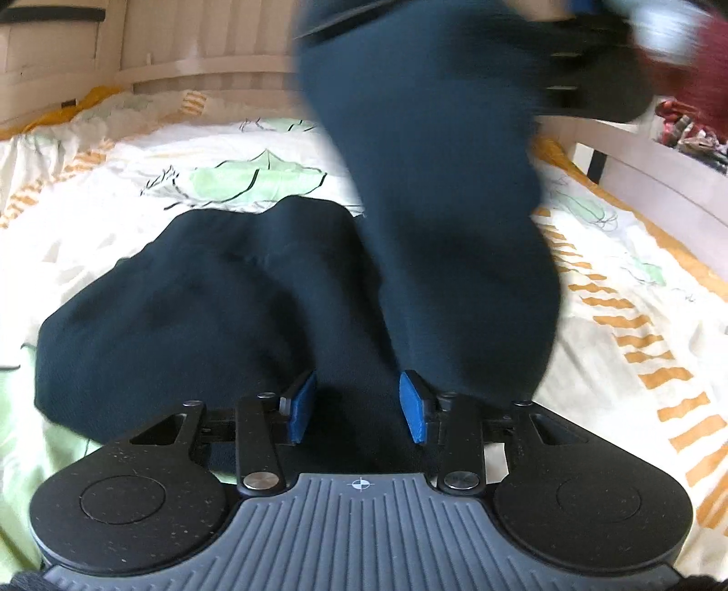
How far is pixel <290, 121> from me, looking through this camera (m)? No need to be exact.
0.81 m

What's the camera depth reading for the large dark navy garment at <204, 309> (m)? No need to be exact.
0.17 m

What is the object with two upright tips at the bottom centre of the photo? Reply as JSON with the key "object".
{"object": "gripper"}

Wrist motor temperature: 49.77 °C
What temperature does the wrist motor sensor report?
49.77 °C

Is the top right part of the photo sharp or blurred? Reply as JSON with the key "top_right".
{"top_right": "blurred"}

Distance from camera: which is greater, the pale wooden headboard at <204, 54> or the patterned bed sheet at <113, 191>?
the pale wooden headboard

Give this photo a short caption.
Gripper facing dark fabric on a bed

